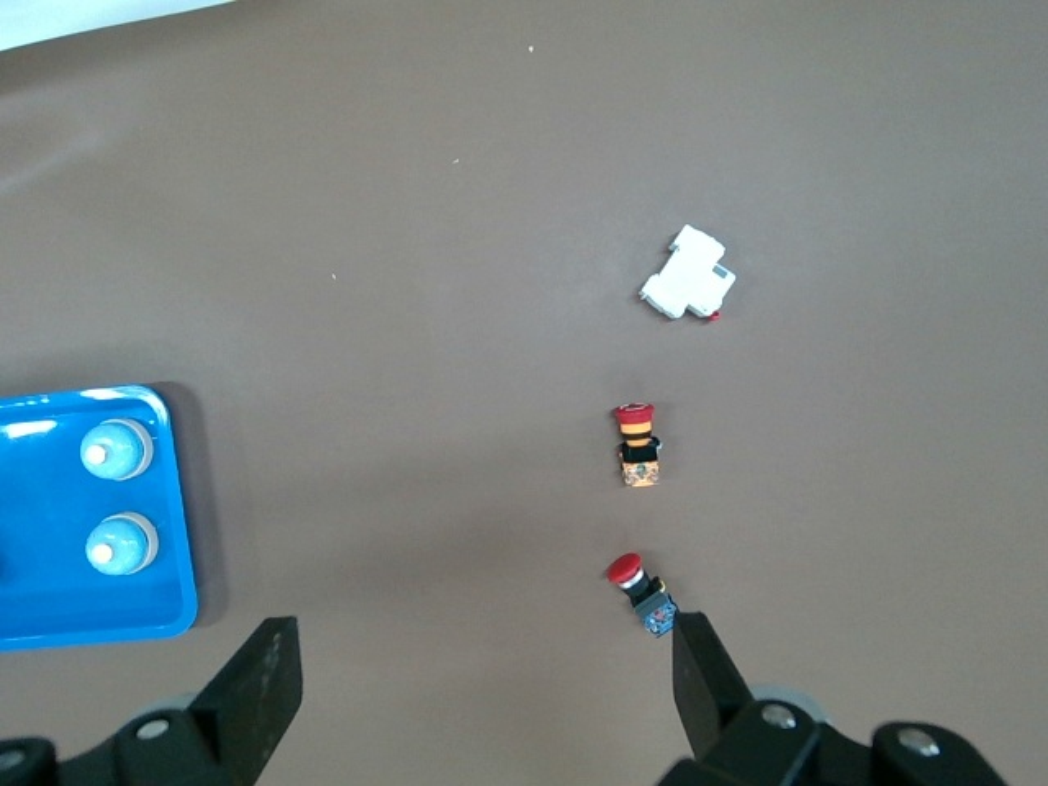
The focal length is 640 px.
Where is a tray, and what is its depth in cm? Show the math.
Location: (56, 601)
Opposite edges: (80, 392), (100, 642)
Size in the image = √((100 - 80)² + (642 - 392)²) = 251 px
Physical size ≈ 26.8 cm
Distance = focal length · physical size / size in the image = 640 · 26.8 / 251 = 68.3 cm
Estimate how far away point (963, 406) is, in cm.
60.9
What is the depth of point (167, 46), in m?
0.629
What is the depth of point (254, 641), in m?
0.135
